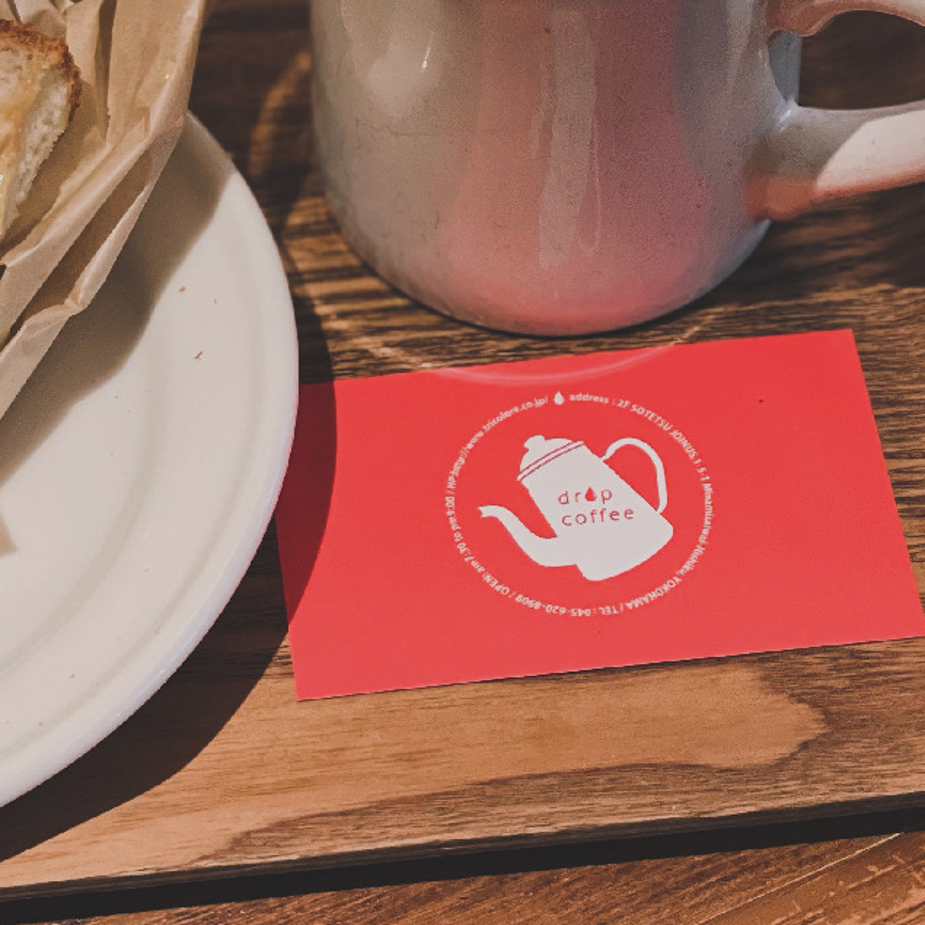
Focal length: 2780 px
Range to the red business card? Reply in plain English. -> It's 16.2 inches away.
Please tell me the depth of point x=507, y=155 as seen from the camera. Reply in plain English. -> Depth: 15.8 inches.
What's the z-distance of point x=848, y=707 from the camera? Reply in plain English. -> 15.3 inches, roughly.
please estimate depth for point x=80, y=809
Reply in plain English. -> I'd estimate 15.3 inches.
